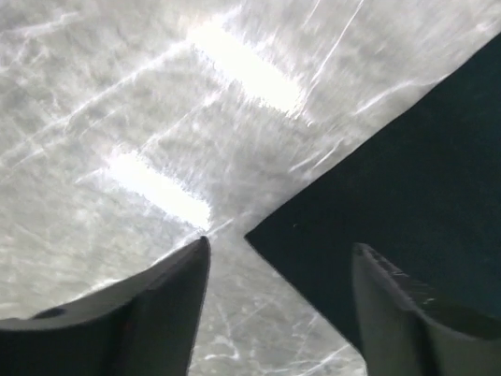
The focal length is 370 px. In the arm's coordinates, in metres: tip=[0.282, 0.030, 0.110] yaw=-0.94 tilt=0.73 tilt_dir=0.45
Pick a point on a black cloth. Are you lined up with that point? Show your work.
Black cloth: at (471, 190)
Spot straight below the gripper: (265, 208)
Offset right in the picture ≈ 0.146 m
Offset up in the picture ≈ 0.012 m
Picture right, in the arm's axes = (cos(yaw), sin(yaw)) = (cos(-0.94), sin(-0.94)) = (0.590, -0.808)
Picture up, in the arm's axes = (-sin(yaw), cos(yaw)) = (0.808, 0.590)
Move = offset right × picture right + offset up × picture up = 0.146 × (0.590, -0.808) + 0.012 × (0.808, 0.590) = (0.096, -0.111) m
New position = tip + move = (0.282, 0.030) + (0.096, -0.111) = (0.378, -0.081) m
Distance to move = √(0.096² + (-0.111)²) = 0.147 m
Lined up (within 0.02 m)? 0.147 ≥ 0.02, so no
